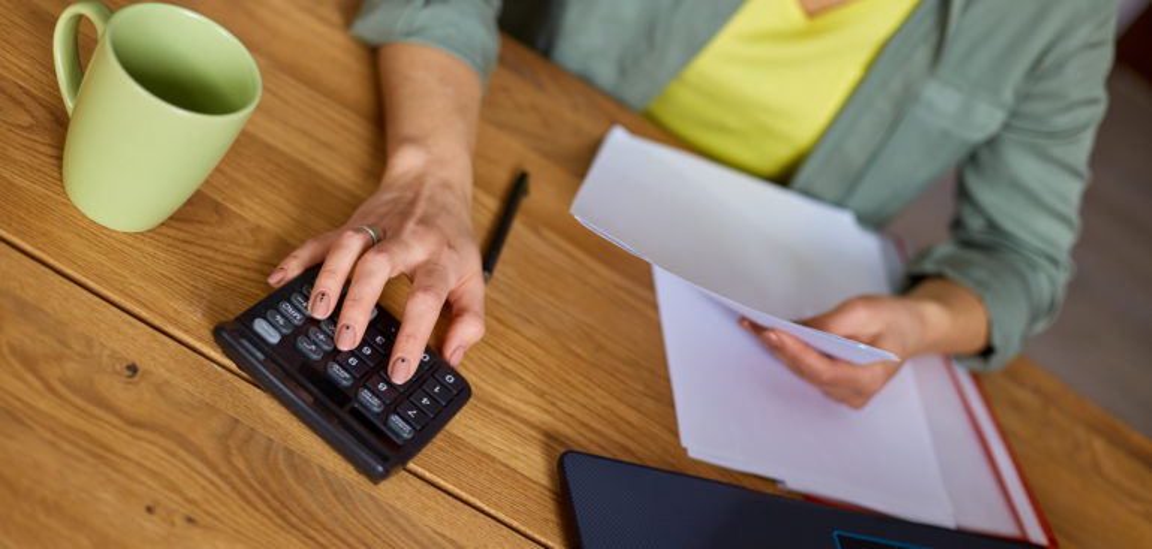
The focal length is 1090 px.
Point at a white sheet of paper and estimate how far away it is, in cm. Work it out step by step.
Location: (733, 237)
Endpoints: (590, 171), (892, 356)
Size in the image = √((892 - 590)² + (356 - 171)²) = 354 px
True size ≈ 23.8 cm
Depth = focal length · true size / size in the image = 1090 · 23.8 / 354 = 73.3 cm
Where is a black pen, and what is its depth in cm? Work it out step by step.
Location: (504, 225)
Endpoints: (485, 281), (525, 172)
Size in the image = √((525 - 485)² + (281 - 172)²) = 116 px
True size ≈ 7.0 cm
Depth = focal length · true size / size in the image = 1090 · 7.0 / 116 = 65.8 cm
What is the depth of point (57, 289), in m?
0.488
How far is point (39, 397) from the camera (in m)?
0.459
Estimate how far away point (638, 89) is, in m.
0.870
